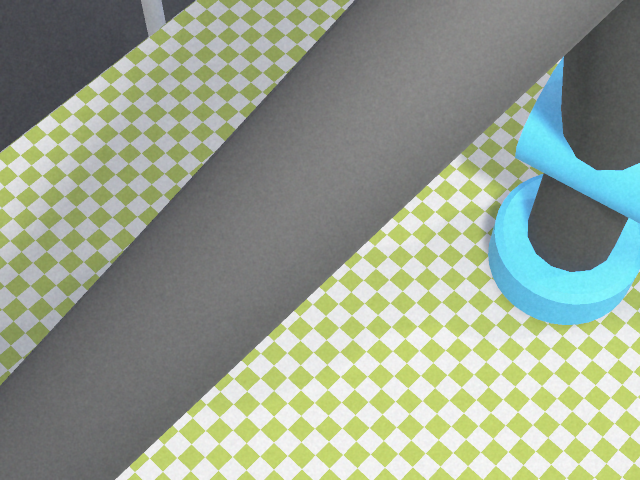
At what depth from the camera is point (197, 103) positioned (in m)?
0.70

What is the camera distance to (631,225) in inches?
24.28

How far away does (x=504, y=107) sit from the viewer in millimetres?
288

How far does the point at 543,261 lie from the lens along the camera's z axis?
0.61 m

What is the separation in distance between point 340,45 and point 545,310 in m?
0.36

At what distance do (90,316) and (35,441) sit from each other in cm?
4.5

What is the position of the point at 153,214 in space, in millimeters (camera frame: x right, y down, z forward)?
(-96, -15, 660)

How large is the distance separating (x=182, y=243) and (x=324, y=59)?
64 mm

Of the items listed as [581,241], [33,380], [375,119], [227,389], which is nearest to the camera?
[375,119]

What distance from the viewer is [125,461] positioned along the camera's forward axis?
352 millimetres

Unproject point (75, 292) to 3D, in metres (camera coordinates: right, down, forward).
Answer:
(-0.136, 0.029, 0.637)

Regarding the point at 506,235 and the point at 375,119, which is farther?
the point at 506,235

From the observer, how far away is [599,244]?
0.58 metres

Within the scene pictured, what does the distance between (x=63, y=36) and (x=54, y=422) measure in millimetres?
1496

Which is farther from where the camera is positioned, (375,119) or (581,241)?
(581,241)

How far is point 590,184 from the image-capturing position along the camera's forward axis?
514 mm

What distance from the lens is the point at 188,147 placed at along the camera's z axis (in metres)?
0.68

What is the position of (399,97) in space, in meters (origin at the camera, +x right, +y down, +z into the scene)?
(0.019, -0.034, 0.276)

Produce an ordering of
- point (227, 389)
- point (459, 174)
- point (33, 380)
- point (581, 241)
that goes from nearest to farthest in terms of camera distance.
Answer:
point (33, 380)
point (581, 241)
point (227, 389)
point (459, 174)

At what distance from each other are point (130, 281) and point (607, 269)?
0.35 m

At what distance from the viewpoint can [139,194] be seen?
0.67 m

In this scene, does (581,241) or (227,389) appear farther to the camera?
(227,389)
